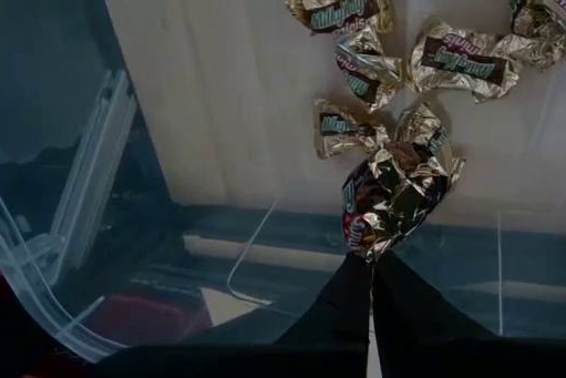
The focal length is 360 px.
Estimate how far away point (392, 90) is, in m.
0.186
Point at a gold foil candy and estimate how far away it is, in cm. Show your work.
Location: (336, 17)
Endpoints: (295, 17), (392, 17)
Span in pixels = 392 − 295 = 97 px
Physical span ≈ 4.9 cm
Depth = focal length × physical span ÷ span in pixels = 360 × 4.9 ÷ 97 = 18.2 cm
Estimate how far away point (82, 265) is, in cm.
23.4
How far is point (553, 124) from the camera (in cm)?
18.7
